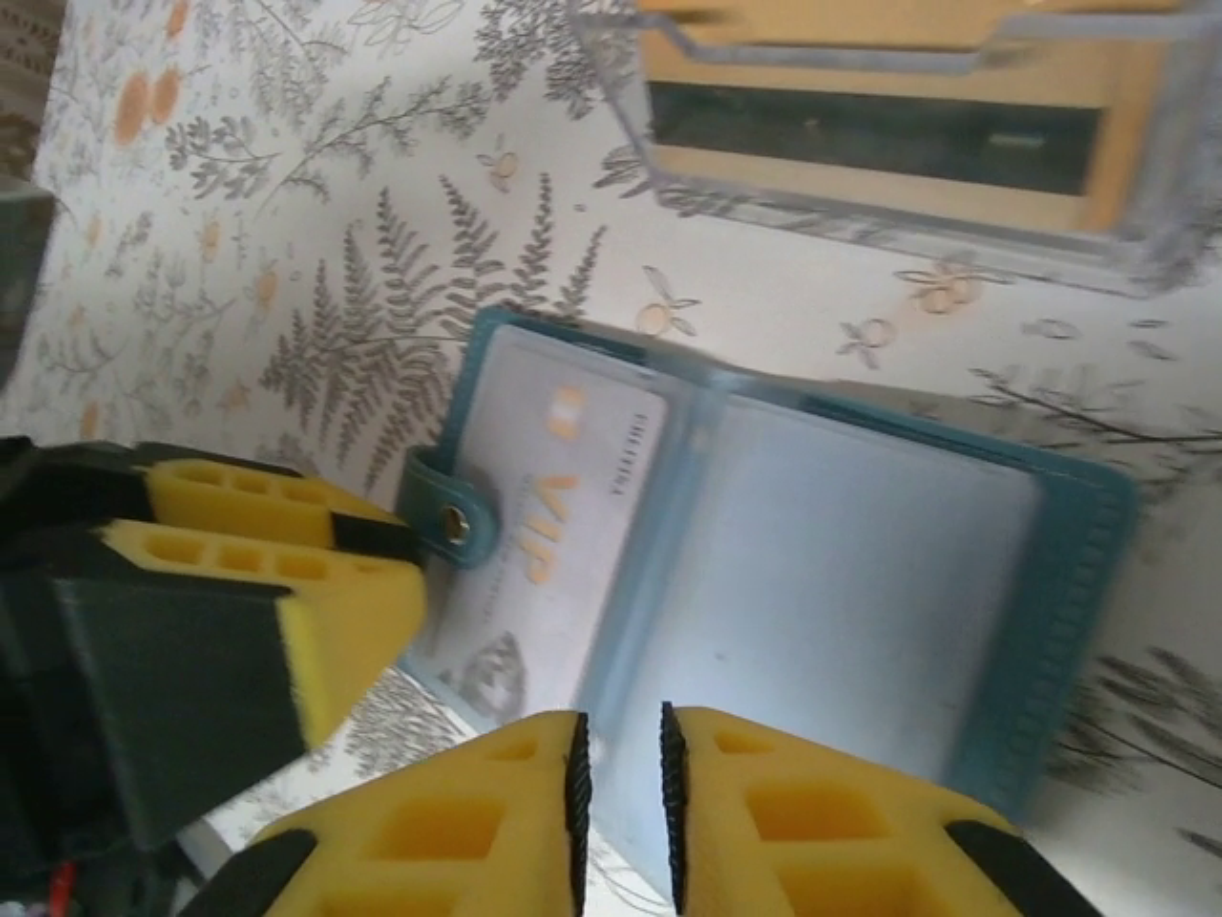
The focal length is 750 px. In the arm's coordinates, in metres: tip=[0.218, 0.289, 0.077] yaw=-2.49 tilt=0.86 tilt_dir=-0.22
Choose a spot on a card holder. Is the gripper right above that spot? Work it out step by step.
Card holder: pixel (850, 574)
Spot straight below the gripper: (790, 696)
Offset right in the image ~ 0.013 m
Offset up in the image ~ 0.020 m
Image right, in the arm's axes = (cos(yaw), sin(yaw)) = (cos(-2.49), sin(-2.49)) = (-0.795, -0.606)
Image up, in the arm's axes = (-sin(yaw), cos(yaw)) = (0.606, -0.795)
Move = offset right * image right + offset up * image up = 0.013 * (-0.795, -0.606) + 0.020 * (0.606, -0.795) = (0.002, -0.024) m
Target = tip + move = (0.218, 0.289) + (0.002, -0.024) = (0.220, 0.265) m
Distance to move = sqrt(0.002**2 + (-0.024)**2) = 0.024 m
Lined up (within 0.02 m)? 0.024 >= 0.02, so no
